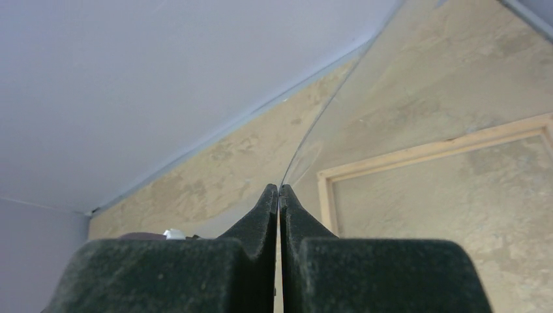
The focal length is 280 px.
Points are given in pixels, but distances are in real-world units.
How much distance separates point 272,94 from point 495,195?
0.449 metres

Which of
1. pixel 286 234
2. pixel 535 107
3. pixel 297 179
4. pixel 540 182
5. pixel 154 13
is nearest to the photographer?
pixel 286 234

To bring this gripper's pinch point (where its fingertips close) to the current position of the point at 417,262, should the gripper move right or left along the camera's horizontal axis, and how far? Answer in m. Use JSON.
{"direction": "right", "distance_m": 0.017}

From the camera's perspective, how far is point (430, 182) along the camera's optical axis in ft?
1.380

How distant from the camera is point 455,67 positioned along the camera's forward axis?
0.464 m

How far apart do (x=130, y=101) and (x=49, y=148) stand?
0.763 feet

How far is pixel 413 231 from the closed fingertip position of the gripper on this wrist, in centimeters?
33.4

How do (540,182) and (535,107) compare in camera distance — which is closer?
(540,182)

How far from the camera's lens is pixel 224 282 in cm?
3.2

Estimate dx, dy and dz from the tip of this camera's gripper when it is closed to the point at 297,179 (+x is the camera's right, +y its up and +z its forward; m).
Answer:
(0.032, -0.020, 0.386)

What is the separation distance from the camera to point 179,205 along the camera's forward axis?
26.28 inches

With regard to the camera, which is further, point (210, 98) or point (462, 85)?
point (210, 98)

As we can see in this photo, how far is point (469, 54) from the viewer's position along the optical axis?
461 millimetres

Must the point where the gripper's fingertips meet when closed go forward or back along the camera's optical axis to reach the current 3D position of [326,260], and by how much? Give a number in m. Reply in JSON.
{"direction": "back", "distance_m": 0.117}

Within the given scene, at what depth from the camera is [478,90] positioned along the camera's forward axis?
43.2 centimetres

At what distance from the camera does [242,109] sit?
2.159 feet

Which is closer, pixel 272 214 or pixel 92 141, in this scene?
pixel 272 214

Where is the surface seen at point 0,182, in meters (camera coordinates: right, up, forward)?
(-0.669, -0.052, 0.667)

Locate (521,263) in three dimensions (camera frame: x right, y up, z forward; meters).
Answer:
(0.290, -0.124, 0.338)

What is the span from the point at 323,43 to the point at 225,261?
59.1cm

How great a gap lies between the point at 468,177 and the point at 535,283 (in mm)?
143

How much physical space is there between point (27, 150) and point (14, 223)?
0.243 m

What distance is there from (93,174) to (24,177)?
0.142 metres

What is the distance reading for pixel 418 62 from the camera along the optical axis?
1.642ft

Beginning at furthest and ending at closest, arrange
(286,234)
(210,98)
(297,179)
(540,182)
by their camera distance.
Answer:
(210,98) > (297,179) > (540,182) > (286,234)

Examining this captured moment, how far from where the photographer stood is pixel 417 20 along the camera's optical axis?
533 millimetres

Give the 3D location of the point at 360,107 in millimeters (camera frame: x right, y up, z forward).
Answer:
(146, 99, 525)
